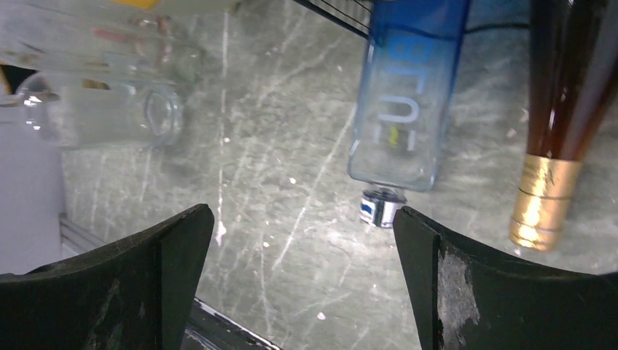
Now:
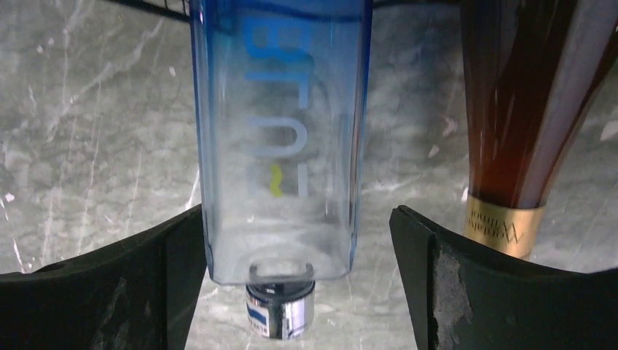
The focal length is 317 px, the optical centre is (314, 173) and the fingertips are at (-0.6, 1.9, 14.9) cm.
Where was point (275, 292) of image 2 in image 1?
[381, 194]
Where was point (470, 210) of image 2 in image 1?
[525, 164]
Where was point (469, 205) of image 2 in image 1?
[525, 161]
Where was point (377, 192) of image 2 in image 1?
[464, 160]
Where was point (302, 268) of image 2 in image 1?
[400, 182]
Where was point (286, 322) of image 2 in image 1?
[382, 215]
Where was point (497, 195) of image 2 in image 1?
[544, 151]
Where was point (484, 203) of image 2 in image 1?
[534, 157]
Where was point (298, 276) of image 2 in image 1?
[397, 186]
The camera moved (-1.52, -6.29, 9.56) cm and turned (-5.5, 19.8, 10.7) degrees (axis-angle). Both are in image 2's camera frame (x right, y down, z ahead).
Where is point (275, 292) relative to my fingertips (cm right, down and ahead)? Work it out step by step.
In image 1: (381, 194)
Lens distortion: small
Corrected for the turn = (381, 194) rotated by (5.5, -19.8, -10.7) degrees = (271, 161)
Shift in y = 161 − 292 = -131 px
Pixels from centre = 161 − 173 = -12 px
Depth = (focal length × move down − pixels from centre × move ahead) ÷ shift = (317 × (-6.29) − (-12) × 9.56) ÷ (-131) = (-1993.93 − (-114.72)) ÷ (-131) = -1879.21 ÷ (-131) = 14.3 cm
Right of the camera = (x − centre x) × depth ÷ focal length = (275 − 314) × 14.3 ÷ 317 = -1.8 cm
Down from the camera = (y − centre y) × depth ÷ focal length = (292 − 173) × 14.3 ÷ 317 = 5.4 cm
From the fingertips = (right, down, depth) − fingertips = (-1.8, 5.4, 14.3) − (-0.6, 1.9, 14.9) = (-1.2, 3.5, -0.6) cm
Would the fingertips close on that exact spot? no
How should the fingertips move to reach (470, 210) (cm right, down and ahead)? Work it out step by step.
In image 1: (525, 164)
Lens distortion: small
Corrected for the turn = (525, 164) rotated by (5.5, -19.8, -10.7) degrees = (387, 112)
Shift in y = 112 − 210 = -98 px
Pixels from centre = 112 − 173 = -61 px
Depth = (focal length × move down − pixels from centre × move ahead) ÷ shift = (317 × (-6.29) − (-61) × 9.56) ÷ (-98) = (-1993.93 − (-583.16)) ÷ (-98) = -1410.77 ÷ (-98) = 14.4 cm
Right of the camera = (x − centre x) × depth ÷ focal length = (470 − 314) × 14.4 ÷ 317 = 7.1 cm
Down from the camera = (y − centre y) × depth ÷ focal length = (210 − 173) × 14.4 ÷ 317 = 1.7 cm
From the fingertips = (right, down, depth) − fingertips = (7.1, 1.7, 14.4) − (-0.6, 1.9, 14.9) = (7.7, -0.2, -0.5) cm
Would the fingertips close on that exact spot? no
